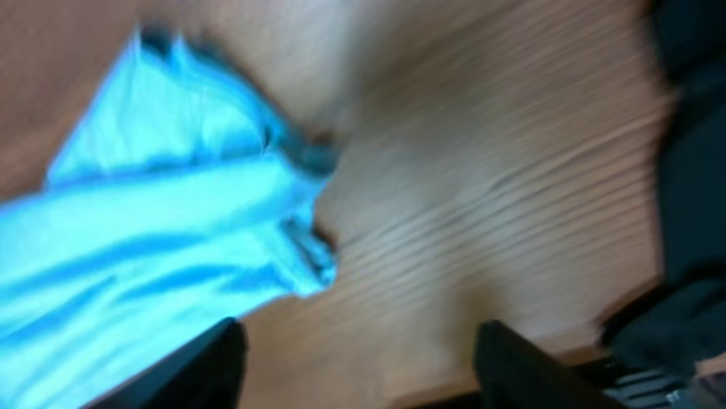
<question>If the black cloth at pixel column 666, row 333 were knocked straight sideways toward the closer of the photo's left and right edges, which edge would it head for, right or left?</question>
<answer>right</answer>
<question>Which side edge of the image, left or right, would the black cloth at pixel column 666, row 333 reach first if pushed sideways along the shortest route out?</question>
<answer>right</answer>
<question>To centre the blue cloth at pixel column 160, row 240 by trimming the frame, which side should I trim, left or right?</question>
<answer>right</answer>
